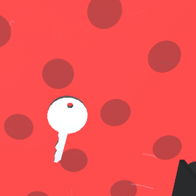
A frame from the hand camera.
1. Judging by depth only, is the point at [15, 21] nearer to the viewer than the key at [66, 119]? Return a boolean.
True
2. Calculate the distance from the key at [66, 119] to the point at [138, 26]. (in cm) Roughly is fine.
7 centimetres.
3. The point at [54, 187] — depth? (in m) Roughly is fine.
0.17 metres.
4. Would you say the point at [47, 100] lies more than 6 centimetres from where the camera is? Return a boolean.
True
